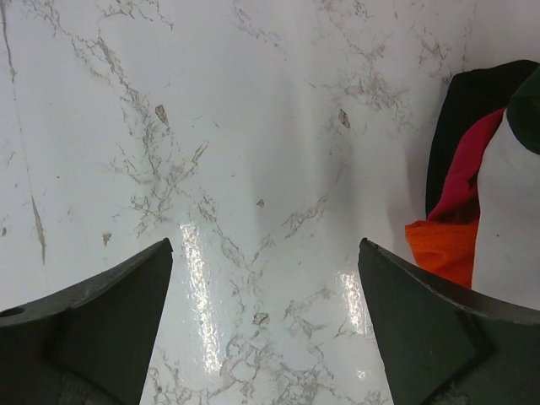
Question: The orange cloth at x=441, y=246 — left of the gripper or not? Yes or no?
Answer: No.

